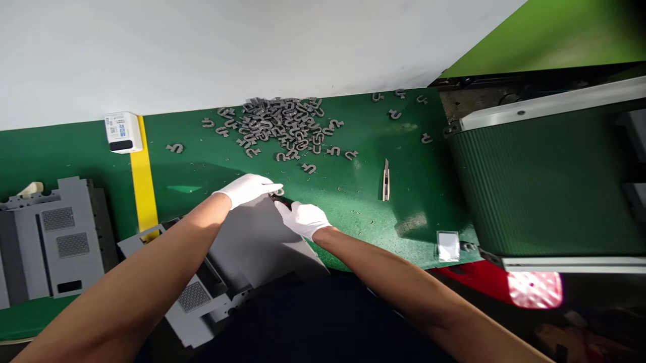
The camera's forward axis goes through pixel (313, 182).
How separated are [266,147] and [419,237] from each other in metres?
0.581

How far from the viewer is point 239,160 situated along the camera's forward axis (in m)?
0.469

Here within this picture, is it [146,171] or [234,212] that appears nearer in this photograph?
[234,212]

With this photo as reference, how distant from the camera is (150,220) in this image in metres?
0.453

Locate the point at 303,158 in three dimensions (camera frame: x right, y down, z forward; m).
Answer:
(-0.031, -0.096, 0.478)

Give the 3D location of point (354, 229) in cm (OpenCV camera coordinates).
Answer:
(11.7, 17.6, 45.4)

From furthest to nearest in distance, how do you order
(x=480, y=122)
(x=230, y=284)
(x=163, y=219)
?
1. (x=163, y=219)
2. (x=230, y=284)
3. (x=480, y=122)

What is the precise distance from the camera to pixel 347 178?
0.484m

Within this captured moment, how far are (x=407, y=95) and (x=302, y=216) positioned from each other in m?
0.600

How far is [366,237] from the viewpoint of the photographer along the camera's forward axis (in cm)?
45.3

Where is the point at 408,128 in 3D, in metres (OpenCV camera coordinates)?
(0.299, -0.226, 0.507)

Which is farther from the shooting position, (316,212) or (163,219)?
(163,219)

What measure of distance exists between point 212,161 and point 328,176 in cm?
34.3

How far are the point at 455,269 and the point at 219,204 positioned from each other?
185.2 cm

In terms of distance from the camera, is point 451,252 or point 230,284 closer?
point 230,284

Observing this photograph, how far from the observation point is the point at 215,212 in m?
0.280

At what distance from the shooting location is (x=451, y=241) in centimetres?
48.5

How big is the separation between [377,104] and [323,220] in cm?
50.0

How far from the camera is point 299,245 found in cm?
39.9

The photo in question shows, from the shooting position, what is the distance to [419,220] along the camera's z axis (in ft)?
1.594

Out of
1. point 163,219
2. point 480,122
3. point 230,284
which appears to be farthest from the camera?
point 163,219

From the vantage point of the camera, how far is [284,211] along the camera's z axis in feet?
1.256

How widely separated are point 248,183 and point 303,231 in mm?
186
